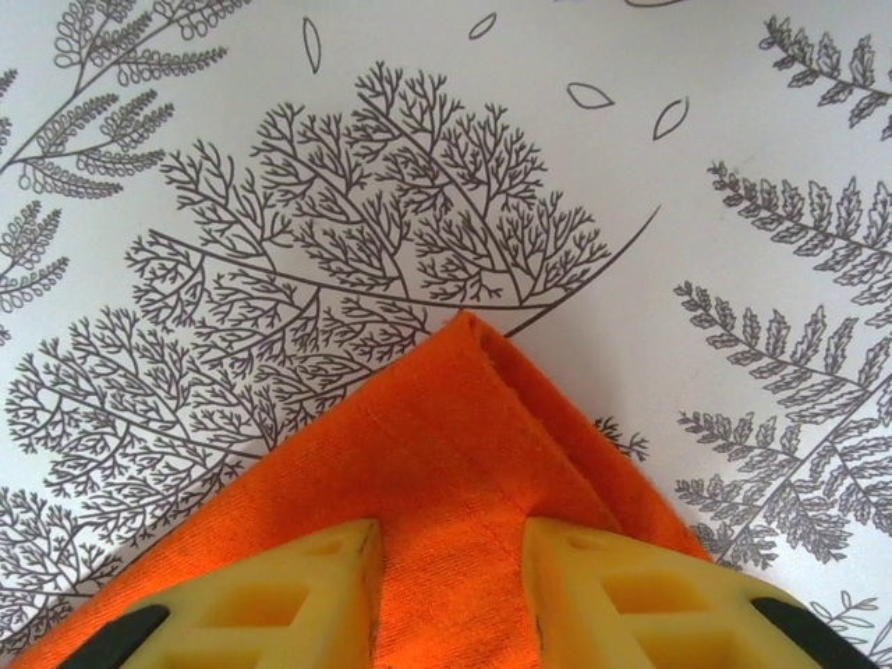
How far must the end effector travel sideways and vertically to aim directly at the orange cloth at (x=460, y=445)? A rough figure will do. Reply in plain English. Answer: Pointing the fingers straight at the orange cloth at (x=460, y=445) calls for a shift of 0 centimetres right and 2 centimetres up.
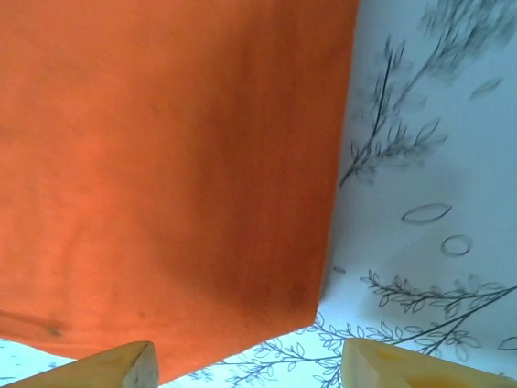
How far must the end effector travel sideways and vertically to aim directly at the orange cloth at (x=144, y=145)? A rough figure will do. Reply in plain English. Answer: Pointing the fingers straight at the orange cloth at (x=144, y=145) calls for a shift of 3 centimetres left and 4 centimetres up.
